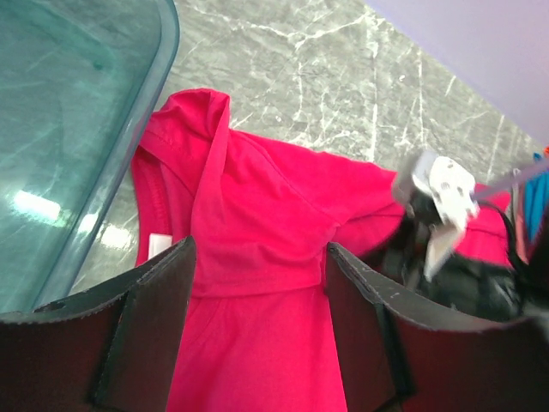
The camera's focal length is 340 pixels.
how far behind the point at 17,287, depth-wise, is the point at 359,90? Roughly 224 mm.
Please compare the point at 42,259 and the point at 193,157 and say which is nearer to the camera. Closer: the point at 42,259
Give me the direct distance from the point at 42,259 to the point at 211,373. Around 171 mm.
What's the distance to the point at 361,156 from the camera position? I'd say 450 mm.
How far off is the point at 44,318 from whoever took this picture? 61 mm from the camera.
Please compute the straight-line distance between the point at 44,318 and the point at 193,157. The distance is about 277 mm.
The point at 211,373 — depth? It's about 300 mm away.
